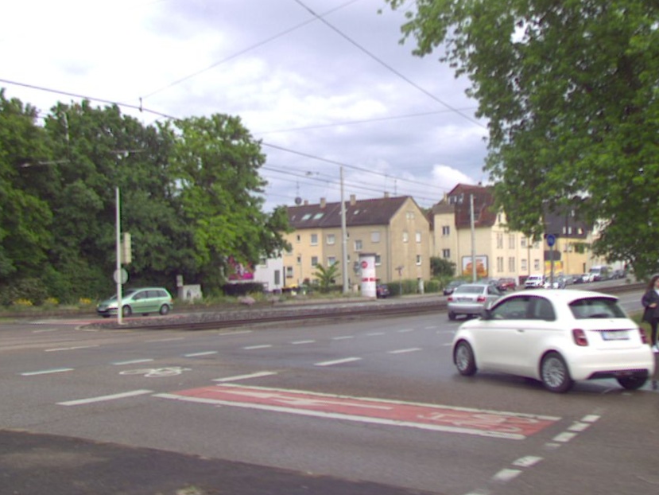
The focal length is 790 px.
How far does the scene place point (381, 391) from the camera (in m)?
11.6

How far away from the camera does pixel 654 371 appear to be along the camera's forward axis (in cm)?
1096

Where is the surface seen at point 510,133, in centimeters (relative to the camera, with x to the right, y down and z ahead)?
(498, -304, 2204)

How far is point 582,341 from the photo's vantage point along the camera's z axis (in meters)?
11.3

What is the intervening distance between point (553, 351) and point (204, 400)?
5.18 m

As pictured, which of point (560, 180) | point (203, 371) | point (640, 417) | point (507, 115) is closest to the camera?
point (640, 417)

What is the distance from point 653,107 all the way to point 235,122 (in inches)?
1825

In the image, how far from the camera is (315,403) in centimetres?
1037

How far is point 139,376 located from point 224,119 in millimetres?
45660

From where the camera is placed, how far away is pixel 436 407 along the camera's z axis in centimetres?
1015

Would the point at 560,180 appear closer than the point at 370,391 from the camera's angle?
No

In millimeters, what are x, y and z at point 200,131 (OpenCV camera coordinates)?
(-9266, -8038, 57051)

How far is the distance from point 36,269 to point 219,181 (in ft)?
48.7

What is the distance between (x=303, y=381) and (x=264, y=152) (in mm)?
48250

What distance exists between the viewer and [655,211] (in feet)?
61.9

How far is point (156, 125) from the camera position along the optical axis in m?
61.4

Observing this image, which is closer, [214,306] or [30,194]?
[30,194]

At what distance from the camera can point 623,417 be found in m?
9.40

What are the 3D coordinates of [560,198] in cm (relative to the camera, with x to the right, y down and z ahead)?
(554, -113, 1917)

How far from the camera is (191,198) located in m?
58.6

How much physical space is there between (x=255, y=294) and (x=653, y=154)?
48.9 metres

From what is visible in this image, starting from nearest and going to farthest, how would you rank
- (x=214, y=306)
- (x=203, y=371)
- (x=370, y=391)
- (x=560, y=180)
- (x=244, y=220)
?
(x=370, y=391) → (x=203, y=371) → (x=560, y=180) → (x=214, y=306) → (x=244, y=220)

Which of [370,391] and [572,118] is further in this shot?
[572,118]
